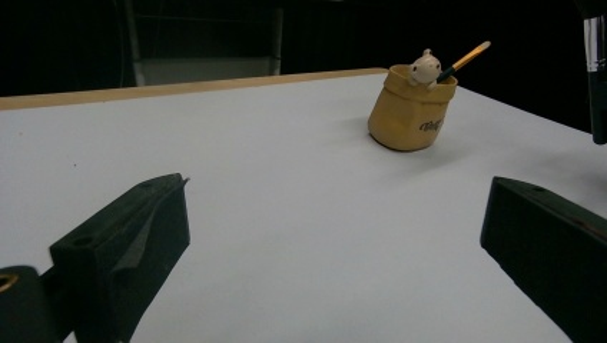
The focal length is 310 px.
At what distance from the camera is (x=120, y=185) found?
0.246 m

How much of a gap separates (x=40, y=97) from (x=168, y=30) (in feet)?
4.453

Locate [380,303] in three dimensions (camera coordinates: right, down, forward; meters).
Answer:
(0.045, 0.079, 0.185)

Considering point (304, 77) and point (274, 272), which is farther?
point (304, 77)

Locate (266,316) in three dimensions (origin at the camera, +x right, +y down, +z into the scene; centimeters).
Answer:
(-2.0, 7.9, 17.0)

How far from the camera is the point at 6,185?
229 millimetres

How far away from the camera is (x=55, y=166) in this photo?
0.840ft

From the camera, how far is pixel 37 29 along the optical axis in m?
1.263

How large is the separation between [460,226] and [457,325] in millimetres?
96

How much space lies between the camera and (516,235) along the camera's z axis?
0.079 metres

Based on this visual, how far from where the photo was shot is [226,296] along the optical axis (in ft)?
0.581

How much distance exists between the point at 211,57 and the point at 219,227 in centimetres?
169.4

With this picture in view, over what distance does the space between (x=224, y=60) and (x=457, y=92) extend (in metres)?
1.461

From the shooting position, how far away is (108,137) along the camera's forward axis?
30.3 centimetres

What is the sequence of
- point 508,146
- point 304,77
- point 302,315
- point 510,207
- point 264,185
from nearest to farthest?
point 510,207 < point 302,315 < point 264,185 < point 508,146 < point 304,77

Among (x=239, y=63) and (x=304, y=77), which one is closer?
(x=304, y=77)

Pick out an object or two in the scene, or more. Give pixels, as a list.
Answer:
- orange handle (470, 57)

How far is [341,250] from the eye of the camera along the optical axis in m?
0.217
